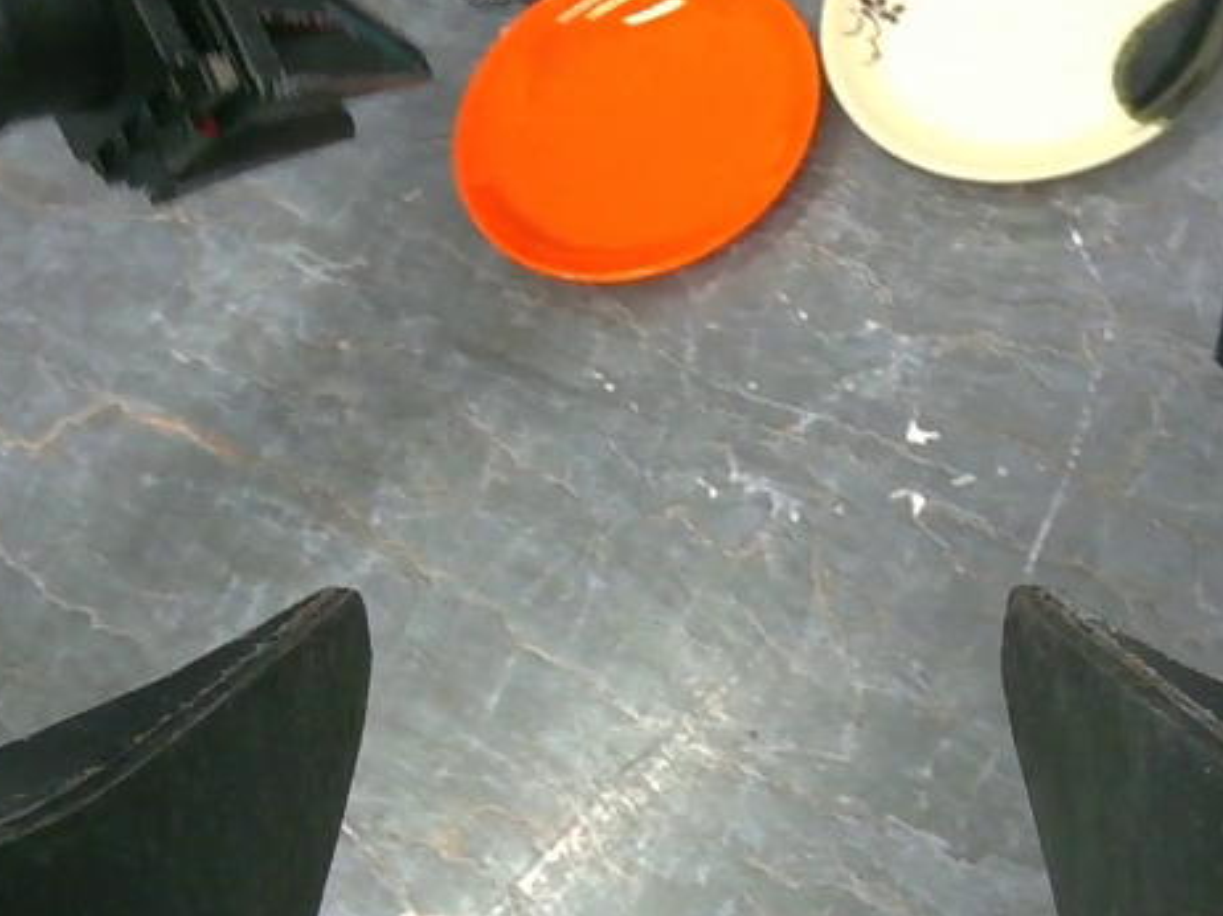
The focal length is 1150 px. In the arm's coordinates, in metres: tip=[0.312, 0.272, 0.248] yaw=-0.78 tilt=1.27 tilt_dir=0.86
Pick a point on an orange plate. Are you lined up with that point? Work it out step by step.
Orange plate: pixel (634, 131)
Going straight down, the gripper lands at: (868, 796)
Gap right in the image ≈ -0.078 m
Gap up in the image ≈ 0.262 m
Image right, in the arm's axes = (cos(yaw), sin(yaw)) = (cos(-0.78), sin(-0.78)) = (0.711, -0.703)
Image up, in the arm's axes = (-sin(yaw), cos(yaw)) = (0.703, 0.711)
Move = gap right × image right + gap up × image up = -0.078 × (0.711, -0.703) + 0.262 × (0.703, 0.711) = (0.129, 0.241) m
Goal = tip + move = (0.312, 0.272) + (0.129, 0.241) = (0.441, 0.513) m
Distance to move = √(0.129² + 0.241²) = 0.273 m
Lined up (within 0.02 m)? 0.273 ≥ 0.02, so no
